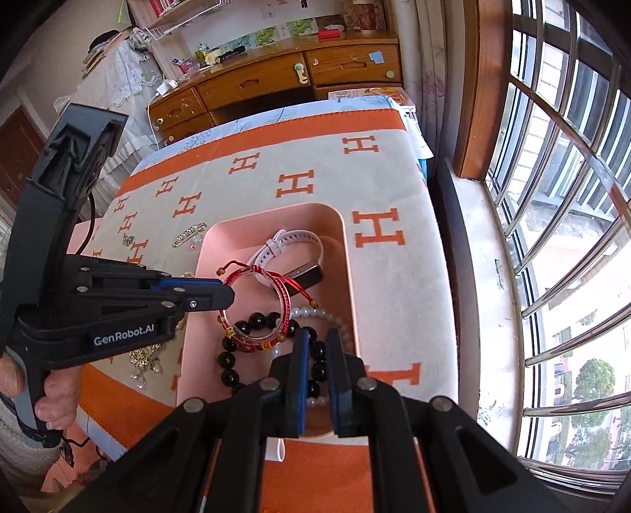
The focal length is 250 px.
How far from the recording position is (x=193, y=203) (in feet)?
1.088

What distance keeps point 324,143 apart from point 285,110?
0.613ft

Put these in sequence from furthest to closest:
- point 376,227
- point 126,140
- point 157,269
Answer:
point 126,140
point 157,269
point 376,227

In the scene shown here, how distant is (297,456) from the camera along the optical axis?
14.0 cm

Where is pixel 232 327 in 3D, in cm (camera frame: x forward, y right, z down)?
(19.3, -7.0, 5.9)

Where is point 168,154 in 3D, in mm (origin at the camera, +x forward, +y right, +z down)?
(486, -355, -255)

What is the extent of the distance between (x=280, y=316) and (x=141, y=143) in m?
1.404

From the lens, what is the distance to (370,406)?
0.211 ft

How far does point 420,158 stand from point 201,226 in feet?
1.576

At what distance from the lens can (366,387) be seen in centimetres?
7.1

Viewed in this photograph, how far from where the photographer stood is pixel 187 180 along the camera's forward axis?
37.5 cm

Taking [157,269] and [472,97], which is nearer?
[157,269]

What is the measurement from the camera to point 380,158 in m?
0.289

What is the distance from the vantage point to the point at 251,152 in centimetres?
36.6

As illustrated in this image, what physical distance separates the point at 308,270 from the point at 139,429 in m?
0.259

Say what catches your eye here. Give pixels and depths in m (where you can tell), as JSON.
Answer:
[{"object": "black bead bracelet", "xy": [230, 356]}, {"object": "white wristband", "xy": [289, 238], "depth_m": 0.236}, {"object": "pink tray", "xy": [336, 269], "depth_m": 0.213}, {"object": "barred window", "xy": [556, 236]}]

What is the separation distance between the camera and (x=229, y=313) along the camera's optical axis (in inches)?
8.45

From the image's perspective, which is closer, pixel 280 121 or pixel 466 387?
pixel 280 121
